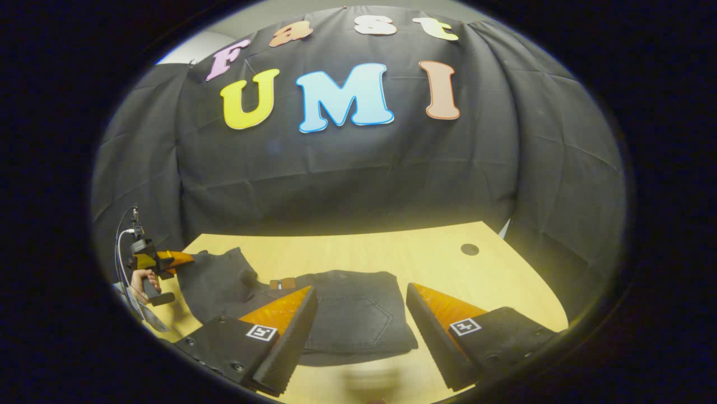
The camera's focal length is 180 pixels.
What is the true 3D distance from the spot at pixel (340, 310) to the spot at pixel (447, 127) in inches? Digits only.

23.7

Which would the camera see as farther away: the spot at pixel (461, 202) or the spot at pixel (340, 310)?

spot at pixel (461, 202)

Estimate depth: the spot at pixel (280, 220). Measure in inches. Digits only.

23.5

In terms of depth, which comes first from the camera: the spot at pixel (405, 222) or the spot at pixel (354, 150)?

spot at pixel (354, 150)

I'd like the distance from the camera to the spot at pixel (257, 143). Measure in inches. Digits only.

18.9

